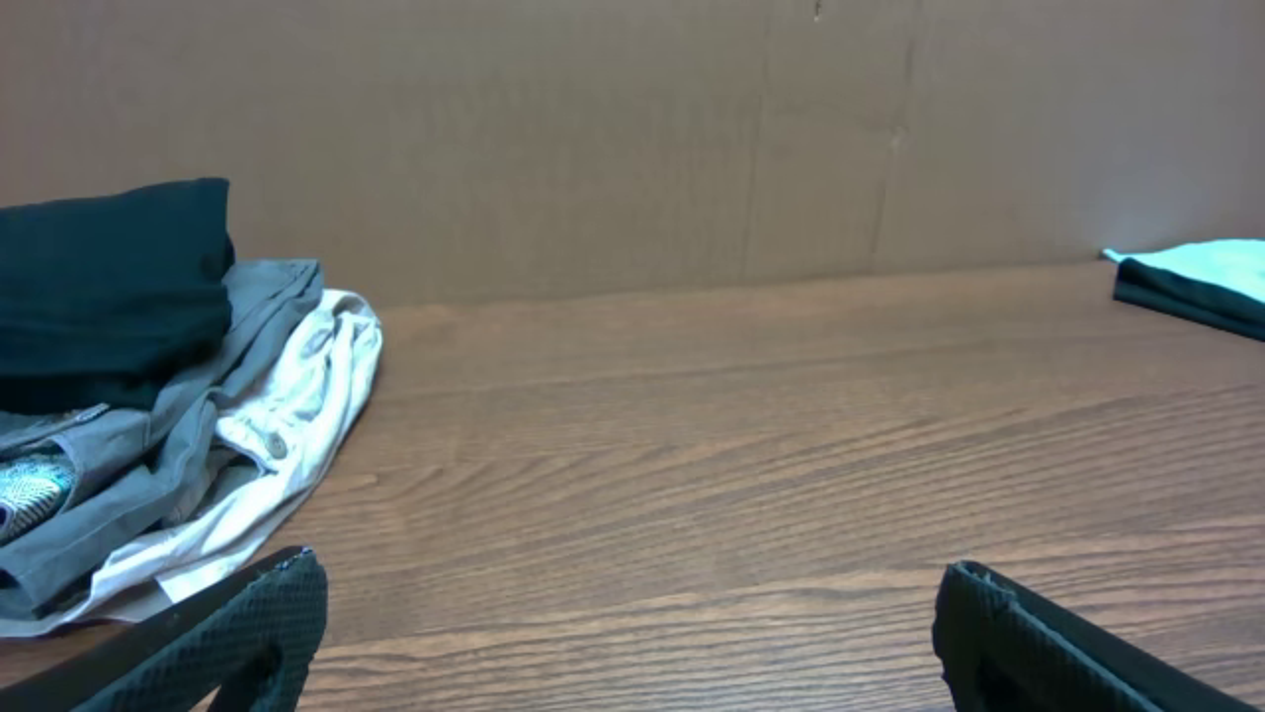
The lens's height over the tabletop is twenty-five centimetres.
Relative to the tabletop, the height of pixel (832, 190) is nine centimetres.
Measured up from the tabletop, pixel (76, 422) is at nine centimetres.
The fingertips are eighteen centimetres off the tabletop.
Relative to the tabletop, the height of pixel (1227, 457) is zero centimetres.
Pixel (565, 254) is four centimetres above the tabletop.
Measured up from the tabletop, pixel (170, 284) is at thirteen centimetres.
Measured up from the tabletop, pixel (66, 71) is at twenty-one centimetres.
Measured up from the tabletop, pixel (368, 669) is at zero centimetres.
